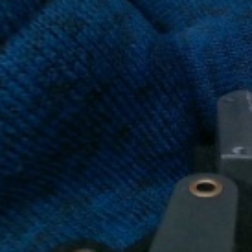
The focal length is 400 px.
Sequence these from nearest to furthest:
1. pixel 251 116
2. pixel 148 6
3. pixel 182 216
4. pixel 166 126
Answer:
1. pixel 182 216
2. pixel 251 116
3. pixel 166 126
4. pixel 148 6

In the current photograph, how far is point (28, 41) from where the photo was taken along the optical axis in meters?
0.117

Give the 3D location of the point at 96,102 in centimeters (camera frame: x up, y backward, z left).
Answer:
(0.6, -10.0, 0.7)

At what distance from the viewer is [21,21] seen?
11.9cm

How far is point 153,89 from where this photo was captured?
10.8cm

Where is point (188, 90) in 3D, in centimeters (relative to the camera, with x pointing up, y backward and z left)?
(1.0, -11.3, -1.8)

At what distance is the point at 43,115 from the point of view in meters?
0.096

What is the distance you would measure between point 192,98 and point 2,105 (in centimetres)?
4.9

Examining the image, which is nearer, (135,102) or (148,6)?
(135,102)

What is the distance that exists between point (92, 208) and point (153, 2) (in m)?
0.072

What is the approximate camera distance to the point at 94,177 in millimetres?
106

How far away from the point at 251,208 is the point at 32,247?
5.1 centimetres

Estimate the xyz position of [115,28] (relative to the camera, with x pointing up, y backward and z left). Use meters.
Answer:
(0.024, -0.098, 0.002)

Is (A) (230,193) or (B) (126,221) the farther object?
(B) (126,221)

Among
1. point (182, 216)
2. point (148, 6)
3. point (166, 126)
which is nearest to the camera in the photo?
point (182, 216)

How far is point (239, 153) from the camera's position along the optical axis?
77 millimetres

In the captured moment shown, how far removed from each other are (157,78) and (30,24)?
0.040m

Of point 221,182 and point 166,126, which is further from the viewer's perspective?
point 166,126

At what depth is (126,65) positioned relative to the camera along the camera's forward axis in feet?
0.334

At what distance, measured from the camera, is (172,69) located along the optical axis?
11.0cm

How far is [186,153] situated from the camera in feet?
0.369

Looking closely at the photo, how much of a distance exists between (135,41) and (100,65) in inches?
0.49

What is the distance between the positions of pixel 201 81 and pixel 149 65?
0.016 metres
